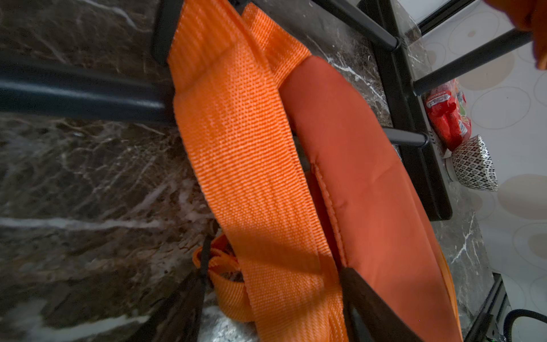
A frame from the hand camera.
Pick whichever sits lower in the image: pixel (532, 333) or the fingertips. pixel (532, 333)
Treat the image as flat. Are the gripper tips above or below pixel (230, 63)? below
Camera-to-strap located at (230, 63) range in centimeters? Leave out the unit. 8.1
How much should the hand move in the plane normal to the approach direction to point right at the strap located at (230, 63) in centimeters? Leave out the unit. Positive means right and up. (-1.7, 8.9)
